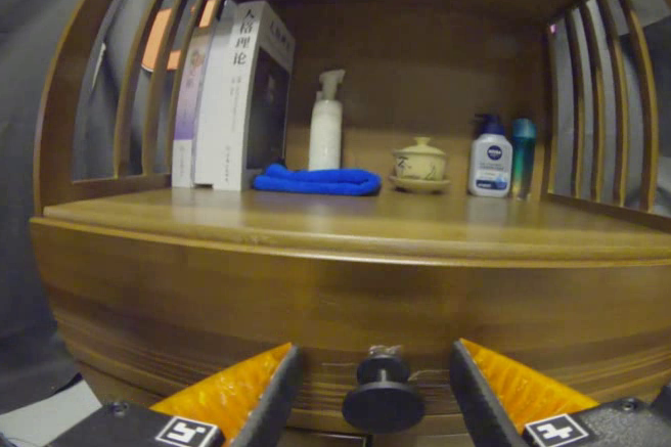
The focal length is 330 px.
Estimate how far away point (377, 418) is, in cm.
11.5
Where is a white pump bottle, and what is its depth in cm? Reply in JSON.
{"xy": [324, 125], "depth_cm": 43.4}
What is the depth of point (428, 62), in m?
0.462
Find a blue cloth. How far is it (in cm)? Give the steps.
Location: (348, 181)
Opposite edges: (257, 176), (380, 184)
Apparent span = √((380 - 257)² + (184 - 176)²) = 123 px
Physical span ≈ 13.6 cm
Distance = focal length · physical span / apparent span = 330 · 13.6 / 123 = 36.5 cm
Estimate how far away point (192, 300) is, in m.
0.148
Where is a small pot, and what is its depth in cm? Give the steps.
Location: (420, 161)
Opposite edges: (395, 159), (446, 159)
Apparent span = 446 - 395 = 51 px
Physical span ≈ 6.6 cm
Distance = focal length · physical span / apparent span = 330 · 6.6 / 51 = 42.7 cm
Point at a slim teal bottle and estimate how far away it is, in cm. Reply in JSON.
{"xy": [525, 130], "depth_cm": 44.5}
